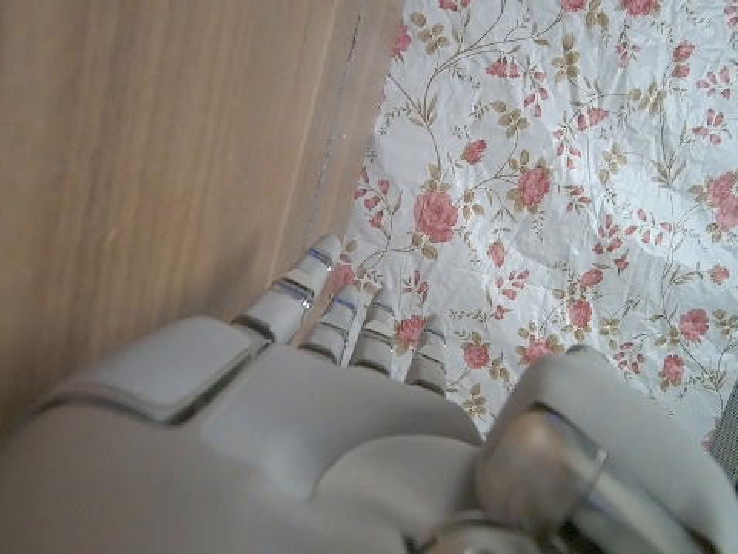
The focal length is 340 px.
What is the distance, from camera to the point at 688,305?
0.59 m

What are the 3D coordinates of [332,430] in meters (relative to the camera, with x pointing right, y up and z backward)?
(-0.007, -0.027, -0.065)

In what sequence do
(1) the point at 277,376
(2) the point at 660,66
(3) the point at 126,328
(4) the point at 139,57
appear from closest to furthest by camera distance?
(1) the point at 277,376, (4) the point at 139,57, (3) the point at 126,328, (2) the point at 660,66

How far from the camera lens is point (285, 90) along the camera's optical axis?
19.0 cm

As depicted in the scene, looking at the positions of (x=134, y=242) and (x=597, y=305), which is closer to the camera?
(x=134, y=242)

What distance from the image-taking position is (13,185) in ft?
0.24

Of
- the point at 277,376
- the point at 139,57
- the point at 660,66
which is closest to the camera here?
the point at 277,376

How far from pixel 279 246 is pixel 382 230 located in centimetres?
36.0

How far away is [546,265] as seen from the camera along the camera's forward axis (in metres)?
0.60

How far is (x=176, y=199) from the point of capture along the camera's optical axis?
0.410 feet

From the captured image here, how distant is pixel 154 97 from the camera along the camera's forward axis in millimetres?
103

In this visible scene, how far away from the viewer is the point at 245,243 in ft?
0.63

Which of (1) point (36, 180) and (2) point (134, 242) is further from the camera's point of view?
(2) point (134, 242)

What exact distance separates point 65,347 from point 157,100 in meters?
0.07

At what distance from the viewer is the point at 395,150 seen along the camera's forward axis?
583 millimetres

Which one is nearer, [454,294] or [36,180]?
[36,180]

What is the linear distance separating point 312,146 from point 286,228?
0.06 m

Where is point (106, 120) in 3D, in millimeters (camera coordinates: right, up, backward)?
(-62, 35, -90)

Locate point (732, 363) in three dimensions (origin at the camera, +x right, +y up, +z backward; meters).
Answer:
(0.721, -0.159, -0.605)

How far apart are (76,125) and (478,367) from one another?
2.077ft

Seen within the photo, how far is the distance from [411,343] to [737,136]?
679 mm

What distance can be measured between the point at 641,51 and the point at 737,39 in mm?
173

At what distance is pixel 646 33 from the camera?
54.8cm
